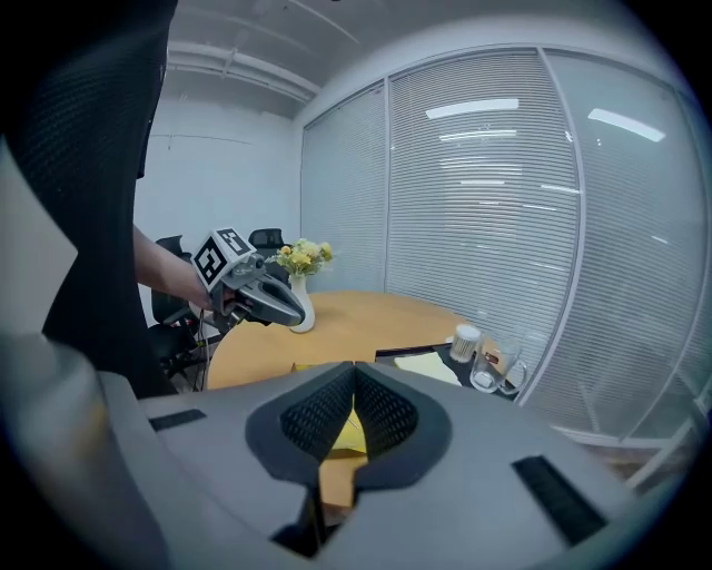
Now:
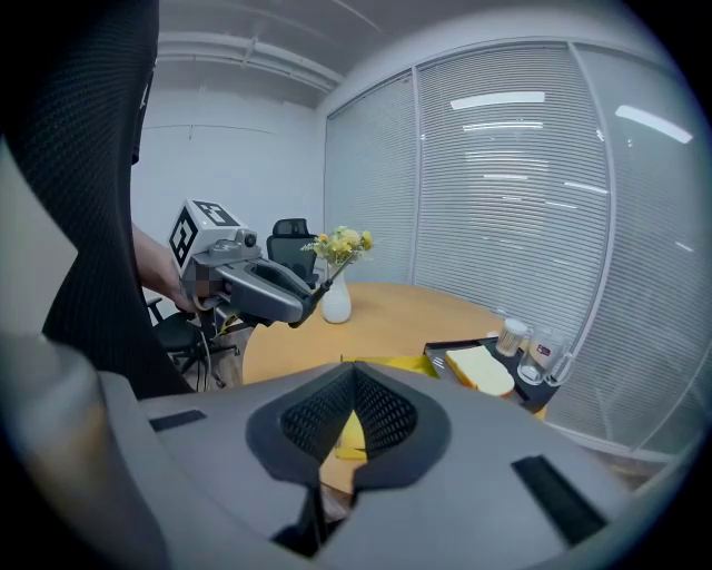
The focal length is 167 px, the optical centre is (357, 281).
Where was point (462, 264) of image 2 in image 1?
[432, 270]
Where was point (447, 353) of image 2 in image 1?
[395, 360]
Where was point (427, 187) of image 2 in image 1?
[397, 196]
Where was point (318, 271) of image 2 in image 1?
hidden
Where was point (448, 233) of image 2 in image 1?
[418, 240]
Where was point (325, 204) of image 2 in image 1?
[302, 213]
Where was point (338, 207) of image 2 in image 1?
[315, 217]
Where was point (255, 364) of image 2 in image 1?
[221, 374]
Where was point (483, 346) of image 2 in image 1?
[436, 353]
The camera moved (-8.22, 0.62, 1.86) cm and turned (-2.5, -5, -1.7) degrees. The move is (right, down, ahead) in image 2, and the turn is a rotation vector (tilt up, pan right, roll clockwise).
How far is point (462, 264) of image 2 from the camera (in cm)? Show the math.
In image 1: (432, 270)
Lens distortion: too large to triangulate
Depth ≈ 88.4 cm
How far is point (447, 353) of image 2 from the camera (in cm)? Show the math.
In image 1: (395, 360)
Lens distortion: too large to triangulate
Depth ≈ 31.8 cm
